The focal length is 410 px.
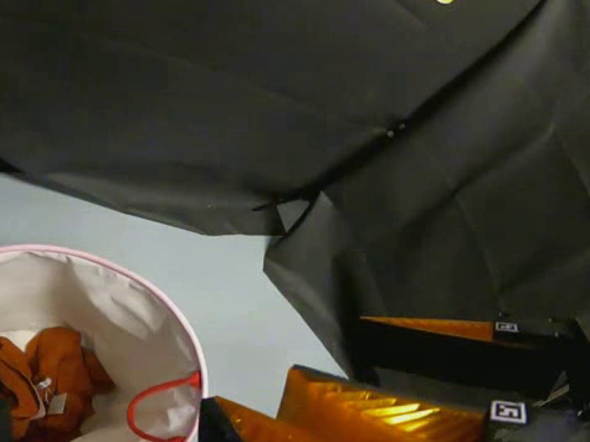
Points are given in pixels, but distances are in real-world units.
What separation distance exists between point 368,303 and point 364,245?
7.45 inches

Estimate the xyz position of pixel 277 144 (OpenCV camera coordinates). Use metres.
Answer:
(-0.029, -0.173, 0.803)

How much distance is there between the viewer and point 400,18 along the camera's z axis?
0.599m

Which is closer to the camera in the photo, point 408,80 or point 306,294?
point 408,80

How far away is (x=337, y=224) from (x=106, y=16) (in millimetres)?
635

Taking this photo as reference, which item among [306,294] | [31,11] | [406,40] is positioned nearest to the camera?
[31,11]

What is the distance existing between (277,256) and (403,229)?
33.9 cm

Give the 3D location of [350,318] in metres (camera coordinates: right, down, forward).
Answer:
(0.161, 0.275, 1.012)

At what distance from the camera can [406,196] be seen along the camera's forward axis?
779 mm

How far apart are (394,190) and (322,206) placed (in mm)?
167

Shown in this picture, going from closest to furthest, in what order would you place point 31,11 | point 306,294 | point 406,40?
point 31,11
point 406,40
point 306,294

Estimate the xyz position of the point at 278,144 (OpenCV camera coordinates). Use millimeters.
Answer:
(-27, -173, 804)

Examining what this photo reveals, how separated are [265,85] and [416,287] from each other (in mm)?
581

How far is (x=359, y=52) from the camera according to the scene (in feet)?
2.157

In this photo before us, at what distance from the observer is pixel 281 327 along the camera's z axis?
1.136m

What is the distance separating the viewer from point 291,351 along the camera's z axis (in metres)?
1.128

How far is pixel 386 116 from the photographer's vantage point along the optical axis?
790 millimetres

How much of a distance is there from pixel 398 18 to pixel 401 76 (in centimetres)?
13.5

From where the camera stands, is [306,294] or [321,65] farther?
[306,294]

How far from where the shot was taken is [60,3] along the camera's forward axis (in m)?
0.423

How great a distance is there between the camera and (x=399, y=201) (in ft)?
2.592

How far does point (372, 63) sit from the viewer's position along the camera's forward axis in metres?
0.676

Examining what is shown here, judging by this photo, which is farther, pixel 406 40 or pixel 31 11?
pixel 406 40
